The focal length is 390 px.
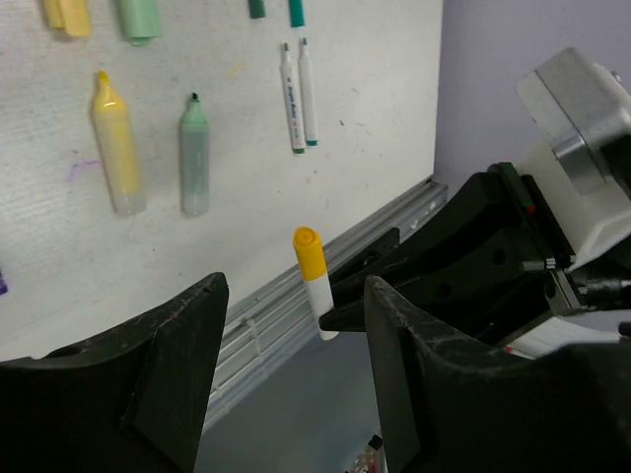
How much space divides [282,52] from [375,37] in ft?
0.557

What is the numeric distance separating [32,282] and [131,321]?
231mm

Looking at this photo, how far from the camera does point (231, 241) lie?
1.318ft

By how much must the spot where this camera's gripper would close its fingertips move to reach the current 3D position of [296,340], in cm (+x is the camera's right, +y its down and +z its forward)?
(-1.1, 12.3, 39.0)

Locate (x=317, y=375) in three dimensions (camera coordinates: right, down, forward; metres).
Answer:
(0.015, 0.214, 0.610)

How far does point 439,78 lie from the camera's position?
27.06 inches

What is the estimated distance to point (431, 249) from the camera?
8.03 inches

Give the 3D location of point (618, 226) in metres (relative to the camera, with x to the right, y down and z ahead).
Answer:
(0.120, -0.005, 0.148)

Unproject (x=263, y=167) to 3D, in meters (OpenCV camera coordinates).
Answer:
(-0.047, -0.077, 0.408)

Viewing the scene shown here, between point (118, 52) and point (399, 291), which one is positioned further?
point (118, 52)

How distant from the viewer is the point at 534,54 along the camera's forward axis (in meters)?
0.585

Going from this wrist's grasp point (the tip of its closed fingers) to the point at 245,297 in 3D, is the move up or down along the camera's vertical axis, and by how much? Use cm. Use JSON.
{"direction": "down", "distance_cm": 4.8}

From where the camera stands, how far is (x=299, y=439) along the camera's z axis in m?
0.620

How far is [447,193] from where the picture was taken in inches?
31.19

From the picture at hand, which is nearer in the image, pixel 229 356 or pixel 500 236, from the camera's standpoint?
pixel 500 236

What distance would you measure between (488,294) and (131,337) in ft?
0.508

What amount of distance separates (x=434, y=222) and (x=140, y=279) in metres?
0.252

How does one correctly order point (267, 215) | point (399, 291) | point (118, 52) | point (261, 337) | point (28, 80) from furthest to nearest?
point (261, 337) > point (267, 215) > point (118, 52) > point (28, 80) > point (399, 291)

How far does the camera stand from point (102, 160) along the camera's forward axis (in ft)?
0.935

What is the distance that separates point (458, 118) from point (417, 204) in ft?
0.561

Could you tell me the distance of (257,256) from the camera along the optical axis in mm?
436

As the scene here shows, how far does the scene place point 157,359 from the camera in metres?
0.083

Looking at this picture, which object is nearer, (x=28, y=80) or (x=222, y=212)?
(x=28, y=80)

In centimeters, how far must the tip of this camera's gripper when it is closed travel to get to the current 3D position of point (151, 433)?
7.8

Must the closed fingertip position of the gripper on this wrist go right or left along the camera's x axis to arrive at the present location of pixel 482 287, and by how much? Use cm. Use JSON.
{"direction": "right", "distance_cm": 8.4}

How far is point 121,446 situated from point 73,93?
0.266 metres

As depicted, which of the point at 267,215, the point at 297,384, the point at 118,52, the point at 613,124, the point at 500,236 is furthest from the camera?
the point at 297,384
